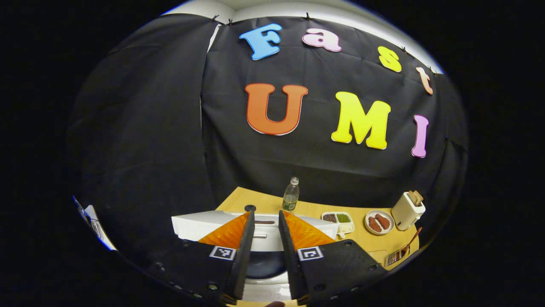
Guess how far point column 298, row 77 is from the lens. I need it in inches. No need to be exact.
around 22 in
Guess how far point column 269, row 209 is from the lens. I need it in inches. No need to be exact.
around 21 in
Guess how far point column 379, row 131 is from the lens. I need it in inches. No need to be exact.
around 20 in
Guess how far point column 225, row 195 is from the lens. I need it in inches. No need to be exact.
around 32 in
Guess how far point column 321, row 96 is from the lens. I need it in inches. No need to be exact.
around 22 in
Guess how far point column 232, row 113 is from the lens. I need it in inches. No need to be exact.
around 25 in
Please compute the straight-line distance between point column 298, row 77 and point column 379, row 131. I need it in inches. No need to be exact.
around 20 in
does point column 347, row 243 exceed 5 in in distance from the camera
no
